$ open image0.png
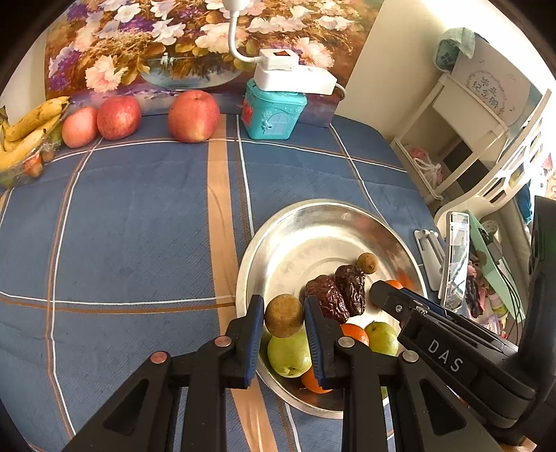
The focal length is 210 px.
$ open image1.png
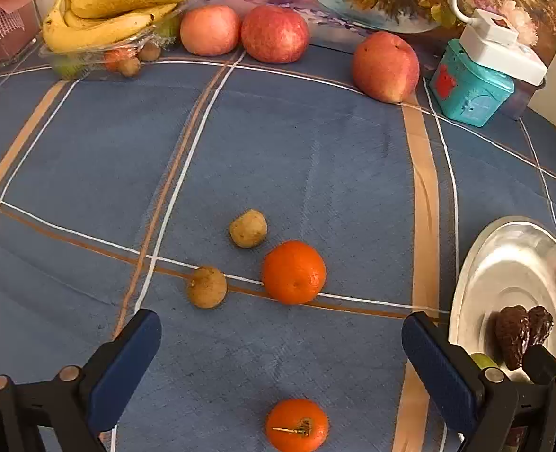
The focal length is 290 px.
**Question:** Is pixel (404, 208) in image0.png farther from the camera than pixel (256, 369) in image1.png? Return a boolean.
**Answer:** true

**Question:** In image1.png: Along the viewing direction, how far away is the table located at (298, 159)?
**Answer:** 0.231 meters

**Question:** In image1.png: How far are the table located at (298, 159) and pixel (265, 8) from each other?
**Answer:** 0.188 meters

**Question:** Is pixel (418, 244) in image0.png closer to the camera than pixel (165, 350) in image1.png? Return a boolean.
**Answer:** false

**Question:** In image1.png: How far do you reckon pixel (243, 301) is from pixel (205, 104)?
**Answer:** 0.182 meters

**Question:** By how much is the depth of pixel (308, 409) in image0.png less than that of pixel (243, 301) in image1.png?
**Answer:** 0.052 meters

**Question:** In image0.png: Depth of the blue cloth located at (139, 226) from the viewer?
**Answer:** 0.182 meters

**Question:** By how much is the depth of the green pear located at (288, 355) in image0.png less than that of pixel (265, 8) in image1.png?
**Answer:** 0.111 meters

